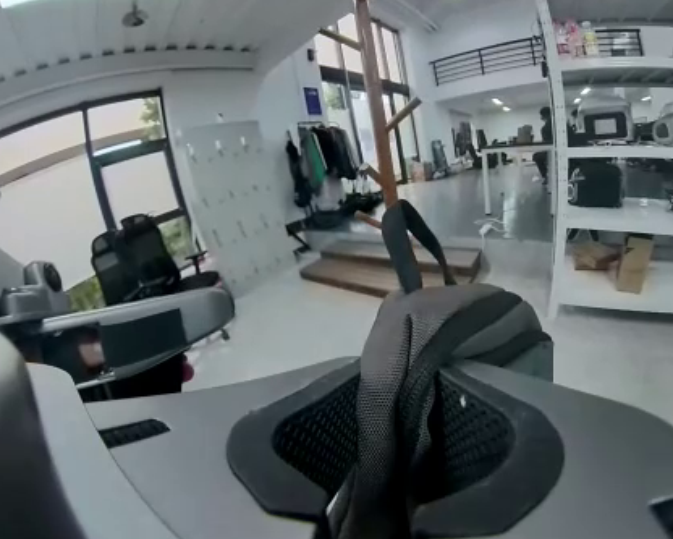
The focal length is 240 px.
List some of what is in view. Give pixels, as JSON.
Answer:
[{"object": "mesh strap", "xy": [427, 335]}]

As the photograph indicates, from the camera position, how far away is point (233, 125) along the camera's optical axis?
2342mm

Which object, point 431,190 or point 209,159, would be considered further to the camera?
point 431,190

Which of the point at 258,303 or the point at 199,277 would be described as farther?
the point at 258,303

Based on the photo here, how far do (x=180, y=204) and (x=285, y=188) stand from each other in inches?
53.70

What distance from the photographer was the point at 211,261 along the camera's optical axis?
274.5 cm

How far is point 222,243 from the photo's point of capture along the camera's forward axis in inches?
100.44

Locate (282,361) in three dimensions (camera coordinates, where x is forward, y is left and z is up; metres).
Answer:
(1.634, 0.371, -0.611)

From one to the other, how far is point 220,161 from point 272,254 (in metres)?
1.180

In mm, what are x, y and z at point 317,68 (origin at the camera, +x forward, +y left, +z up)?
(3255, 466, 3194)

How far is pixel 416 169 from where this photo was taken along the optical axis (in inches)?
219.86

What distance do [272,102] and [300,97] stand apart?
48.9cm

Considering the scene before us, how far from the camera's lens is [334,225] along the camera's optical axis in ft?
11.106

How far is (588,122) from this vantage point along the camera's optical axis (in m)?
0.668

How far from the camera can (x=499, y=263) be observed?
1714mm

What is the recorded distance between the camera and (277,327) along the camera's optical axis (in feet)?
6.558

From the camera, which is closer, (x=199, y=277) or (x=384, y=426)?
(x=384, y=426)

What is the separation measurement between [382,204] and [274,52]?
2756mm
